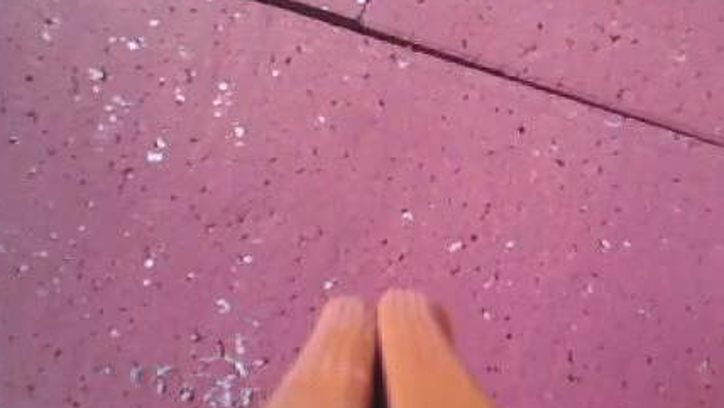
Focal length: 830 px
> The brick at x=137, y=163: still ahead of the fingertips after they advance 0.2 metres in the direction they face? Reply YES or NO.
NO
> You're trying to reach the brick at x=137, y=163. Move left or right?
left
